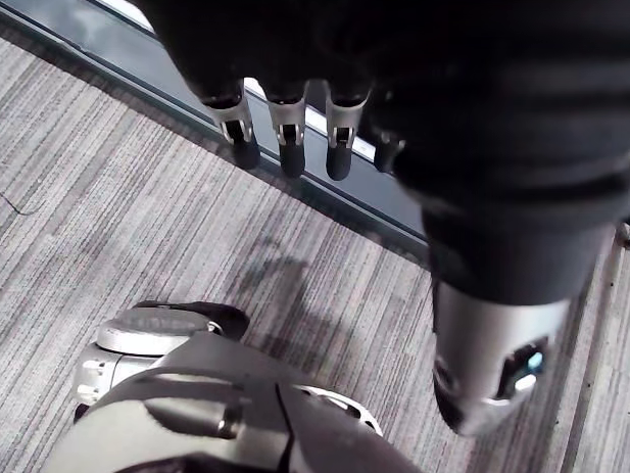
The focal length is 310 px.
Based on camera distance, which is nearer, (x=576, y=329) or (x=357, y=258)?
(x=357, y=258)

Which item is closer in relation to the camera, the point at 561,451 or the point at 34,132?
the point at 34,132

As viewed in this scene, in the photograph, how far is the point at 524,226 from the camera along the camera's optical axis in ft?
0.198

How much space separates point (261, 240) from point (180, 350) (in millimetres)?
349

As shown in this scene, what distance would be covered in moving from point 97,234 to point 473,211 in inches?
23.62

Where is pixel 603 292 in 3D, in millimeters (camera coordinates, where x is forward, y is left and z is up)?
(680, -662, -129)

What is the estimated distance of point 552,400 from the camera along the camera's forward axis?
2.000 feet

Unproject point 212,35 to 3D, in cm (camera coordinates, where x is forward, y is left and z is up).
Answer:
(7.6, 2.4, 4.8)

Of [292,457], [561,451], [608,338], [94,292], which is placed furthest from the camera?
[608,338]

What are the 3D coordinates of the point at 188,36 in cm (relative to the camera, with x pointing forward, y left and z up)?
(7.6, 3.0, 4.7)

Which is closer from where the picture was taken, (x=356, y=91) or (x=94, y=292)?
(x=356, y=91)

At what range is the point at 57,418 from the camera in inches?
18.05

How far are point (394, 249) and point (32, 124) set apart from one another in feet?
2.188

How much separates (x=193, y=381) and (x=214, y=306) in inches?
15.69

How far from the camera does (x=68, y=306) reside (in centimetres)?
49.2

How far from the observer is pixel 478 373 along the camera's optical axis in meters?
0.084

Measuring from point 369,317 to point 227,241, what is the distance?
294mm

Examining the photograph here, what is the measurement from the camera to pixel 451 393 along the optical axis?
93 mm

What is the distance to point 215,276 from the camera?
538mm

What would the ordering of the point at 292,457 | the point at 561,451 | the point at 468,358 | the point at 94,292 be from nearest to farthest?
the point at 468,358 → the point at 292,457 → the point at 94,292 → the point at 561,451

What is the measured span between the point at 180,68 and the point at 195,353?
180 millimetres

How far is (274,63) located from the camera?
0.283 feet

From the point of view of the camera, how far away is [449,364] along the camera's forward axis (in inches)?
3.45
